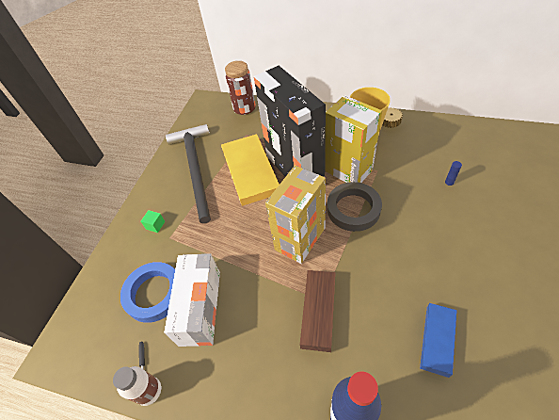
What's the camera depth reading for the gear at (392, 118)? 927 mm
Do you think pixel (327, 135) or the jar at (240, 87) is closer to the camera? Pixel (327, 135)
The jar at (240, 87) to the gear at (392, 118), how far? 393 mm
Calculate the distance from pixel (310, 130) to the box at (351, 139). 98 mm
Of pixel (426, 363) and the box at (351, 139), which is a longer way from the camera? The box at (351, 139)
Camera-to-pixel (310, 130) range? 689 mm
